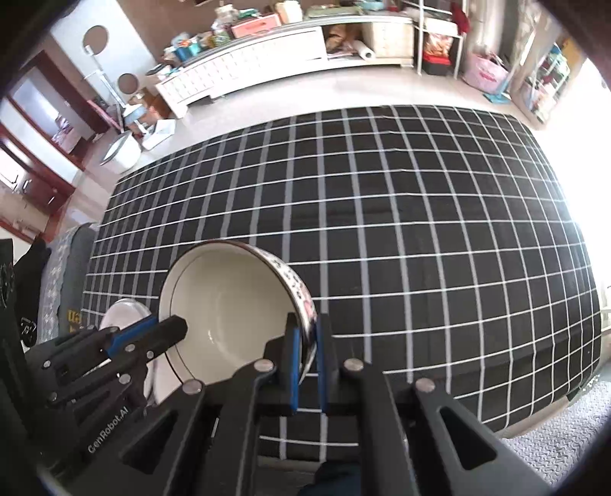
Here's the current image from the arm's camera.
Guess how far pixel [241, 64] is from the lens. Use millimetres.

~1068 millimetres.

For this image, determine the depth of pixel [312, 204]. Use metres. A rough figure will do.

~0.34 metres.

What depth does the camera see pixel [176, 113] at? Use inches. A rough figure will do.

~53 inches.

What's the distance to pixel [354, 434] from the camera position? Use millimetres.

~222 millimetres.

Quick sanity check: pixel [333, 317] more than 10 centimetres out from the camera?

Yes.

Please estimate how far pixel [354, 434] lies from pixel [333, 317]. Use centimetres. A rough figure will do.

~16 centimetres.

